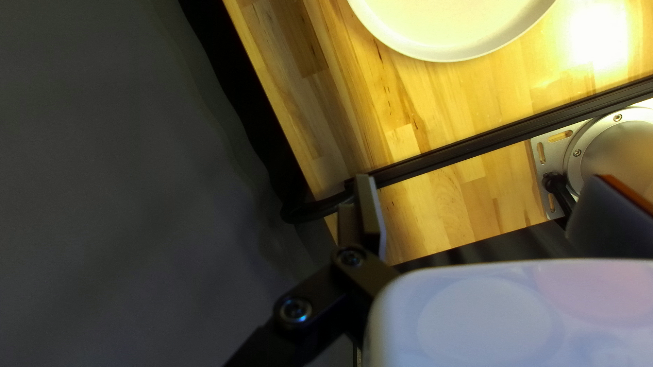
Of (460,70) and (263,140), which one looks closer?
(460,70)

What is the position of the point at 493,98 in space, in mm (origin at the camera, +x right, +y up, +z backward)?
(201, 110, -435)

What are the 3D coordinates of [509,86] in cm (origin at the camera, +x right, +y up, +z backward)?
(21.7, 12.3, -42.8)

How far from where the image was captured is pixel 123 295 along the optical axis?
12.97 inches

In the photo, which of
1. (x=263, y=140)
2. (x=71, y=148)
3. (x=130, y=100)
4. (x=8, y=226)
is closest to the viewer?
(x=8, y=226)

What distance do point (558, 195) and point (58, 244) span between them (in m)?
0.55

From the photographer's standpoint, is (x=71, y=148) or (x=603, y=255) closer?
(x=603, y=255)

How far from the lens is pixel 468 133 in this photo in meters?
0.45

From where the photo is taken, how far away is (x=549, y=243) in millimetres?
508

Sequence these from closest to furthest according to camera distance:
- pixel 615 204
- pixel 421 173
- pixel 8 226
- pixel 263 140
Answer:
pixel 615 204, pixel 8 226, pixel 421 173, pixel 263 140

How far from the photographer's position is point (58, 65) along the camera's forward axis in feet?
1.11

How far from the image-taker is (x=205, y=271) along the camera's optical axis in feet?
1.39

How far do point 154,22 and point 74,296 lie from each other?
0.35 metres

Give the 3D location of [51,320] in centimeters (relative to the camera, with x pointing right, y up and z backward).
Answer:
(-20.8, -9.9, -27.4)

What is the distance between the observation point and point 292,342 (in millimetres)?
88

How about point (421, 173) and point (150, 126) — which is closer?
point (150, 126)

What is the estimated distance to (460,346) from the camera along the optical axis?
0.06 m

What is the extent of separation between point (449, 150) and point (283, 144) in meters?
0.22

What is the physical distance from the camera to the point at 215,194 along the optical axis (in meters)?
0.48

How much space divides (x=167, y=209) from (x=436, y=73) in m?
0.35

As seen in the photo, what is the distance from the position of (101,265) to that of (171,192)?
11.7 cm

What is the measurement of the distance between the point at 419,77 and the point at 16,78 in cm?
39.2

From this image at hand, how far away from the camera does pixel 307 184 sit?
49.2 centimetres
